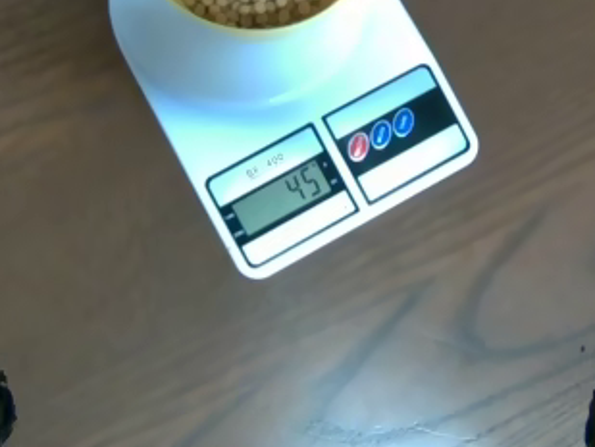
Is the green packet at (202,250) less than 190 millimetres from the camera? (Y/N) There isn't a green packet in this view.
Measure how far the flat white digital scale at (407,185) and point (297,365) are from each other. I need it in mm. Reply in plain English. The direct distance between the flat white digital scale at (407,185) and point (297,365) works out to 116 millimetres.
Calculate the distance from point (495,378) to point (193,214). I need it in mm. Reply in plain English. A string stretched from point (495,378) to point (193,214) would measure 192 millimetres.
